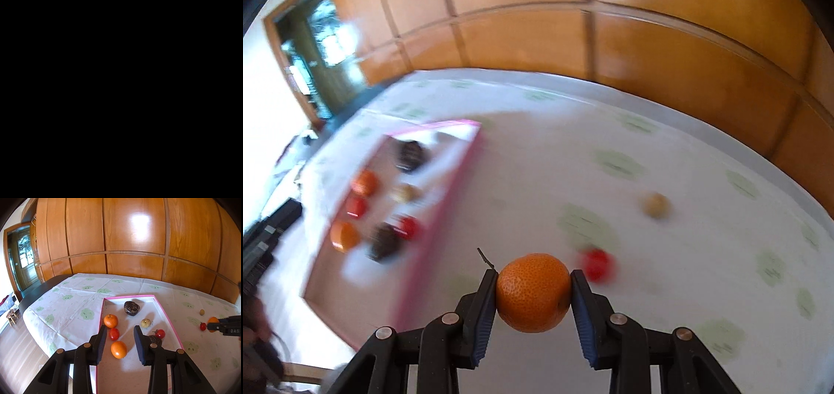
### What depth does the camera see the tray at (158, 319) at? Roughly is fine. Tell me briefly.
0.27 m.

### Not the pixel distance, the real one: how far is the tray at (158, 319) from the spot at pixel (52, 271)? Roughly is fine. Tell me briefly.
1.19 m or so.

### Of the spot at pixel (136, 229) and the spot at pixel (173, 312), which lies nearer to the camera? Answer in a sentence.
That's the spot at pixel (173, 312).

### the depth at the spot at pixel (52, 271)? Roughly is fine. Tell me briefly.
Depth: 0.86 m.

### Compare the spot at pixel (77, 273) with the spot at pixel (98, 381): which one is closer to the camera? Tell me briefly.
The spot at pixel (98, 381), it seems.

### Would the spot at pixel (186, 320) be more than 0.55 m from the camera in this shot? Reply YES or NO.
NO.

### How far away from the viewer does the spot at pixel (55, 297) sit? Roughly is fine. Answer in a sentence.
That's 0.41 m.

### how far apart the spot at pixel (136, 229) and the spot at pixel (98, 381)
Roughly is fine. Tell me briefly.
0.65 m

